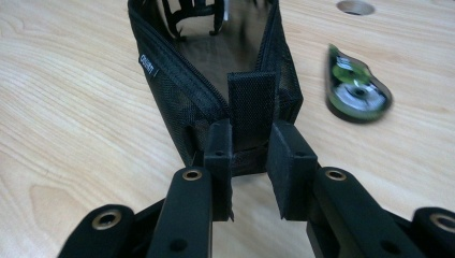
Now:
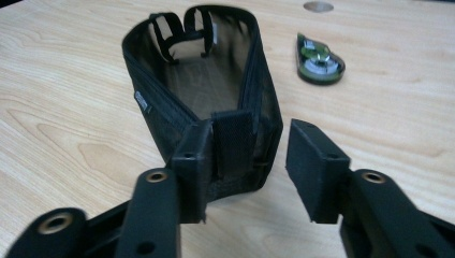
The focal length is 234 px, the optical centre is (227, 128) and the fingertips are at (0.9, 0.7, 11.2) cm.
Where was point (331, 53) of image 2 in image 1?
[373, 78]
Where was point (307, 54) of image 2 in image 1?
[341, 77]
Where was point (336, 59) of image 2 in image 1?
[380, 89]
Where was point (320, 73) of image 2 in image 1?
[358, 108]
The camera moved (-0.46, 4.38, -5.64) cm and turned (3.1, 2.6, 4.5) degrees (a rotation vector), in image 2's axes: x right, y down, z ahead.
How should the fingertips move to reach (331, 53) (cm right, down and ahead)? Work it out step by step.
In image 1: (373, 78)
Lens distortion: small
Corrected for the turn = (373, 78) rotated by (-3.1, -2.6, -4.5) degrees = (353, 82)
Parallax in y = 82 - 53 = 29 px
Pixels from centre = 82 - 128 = -46 px
Depth = (focal length * move down - pixels from centre * move ahead) / parallax = (234 * 4.38 - (-46) * (-5.64)) / 29 = (1024.92 - 259.44) / 29 = 765.48 / 29 = 26.4 cm
Right of the camera = (x - centre x) * depth / focal length = (331 - 227) * 26.4 / 234 = 11.7 cm
Down from the camera = (y - centre y) * depth / focal length = (53 - 128) * 26.4 / 234 = -8.5 cm
Offset = (right, down, depth) - fingertips = (11.7, -8.5, 26.4) - (0.9, 0.7, 11.2) = (10.8, -9.2, 15.2) cm
Between the fingers? no
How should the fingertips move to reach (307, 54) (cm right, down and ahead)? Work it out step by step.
In image 1: (341, 77)
Lens distortion: small
Corrected for the turn = (341, 77) rotated by (-3.1, -2.6, -4.5) degrees = (323, 83)
Parallax in y = 83 - 54 = 29 px
Pixels from centre = 83 - 128 = -45 px
Depth = (focal length * move down - pixels from centre * move ahead) / parallax = (234 * 4.38 - (-45) * (-5.64)) / 29 = (1024.92 - 253.8) / 29 = 771.12 / 29 = 26.6 cm
Right of the camera ≈ 9.3 cm
Down from the camera ≈ -8.5 cm
Offset = (right, down, depth) - fingertips = (9.3, -8.5, 26.6) - (0.9, 0.7, 11.2) = (8.4, -9.2, 15.4) cm
Between the fingers? no
